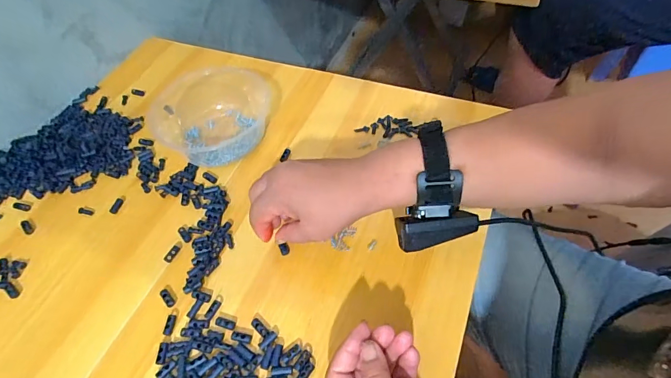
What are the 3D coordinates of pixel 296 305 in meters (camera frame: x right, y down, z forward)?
(-0.037, 0.111, 0.369)

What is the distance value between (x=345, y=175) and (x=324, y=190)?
0.02 m

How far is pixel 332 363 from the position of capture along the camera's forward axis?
29.4 centimetres

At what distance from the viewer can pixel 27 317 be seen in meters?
0.37

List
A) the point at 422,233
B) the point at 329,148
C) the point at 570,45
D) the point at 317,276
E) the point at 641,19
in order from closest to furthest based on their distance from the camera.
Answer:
1. the point at 422,233
2. the point at 317,276
3. the point at 329,148
4. the point at 641,19
5. the point at 570,45

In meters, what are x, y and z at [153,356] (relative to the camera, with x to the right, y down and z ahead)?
(-0.161, 0.148, 0.344)

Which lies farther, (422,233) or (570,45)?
(570,45)

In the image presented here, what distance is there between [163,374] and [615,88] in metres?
0.42

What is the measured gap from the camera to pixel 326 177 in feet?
1.05

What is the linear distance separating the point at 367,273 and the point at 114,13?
53.2 centimetres

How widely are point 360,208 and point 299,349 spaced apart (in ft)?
0.45

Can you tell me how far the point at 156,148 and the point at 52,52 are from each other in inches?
7.87

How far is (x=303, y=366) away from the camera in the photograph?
0.33 metres

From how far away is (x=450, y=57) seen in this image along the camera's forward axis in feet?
4.15

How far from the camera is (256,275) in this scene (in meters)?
0.39

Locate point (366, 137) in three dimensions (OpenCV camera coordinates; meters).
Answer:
(0.039, -0.064, 0.483)

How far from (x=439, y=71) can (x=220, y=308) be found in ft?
3.82

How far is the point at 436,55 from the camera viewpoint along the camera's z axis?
1.27 meters

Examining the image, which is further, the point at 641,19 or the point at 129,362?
the point at 641,19

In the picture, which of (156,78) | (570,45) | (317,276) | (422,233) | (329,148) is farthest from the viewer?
(570,45)

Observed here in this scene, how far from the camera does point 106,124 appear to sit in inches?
20.41

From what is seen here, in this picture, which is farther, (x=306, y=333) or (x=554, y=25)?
(x=554, y=25)

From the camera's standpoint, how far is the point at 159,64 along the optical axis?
1.905ft
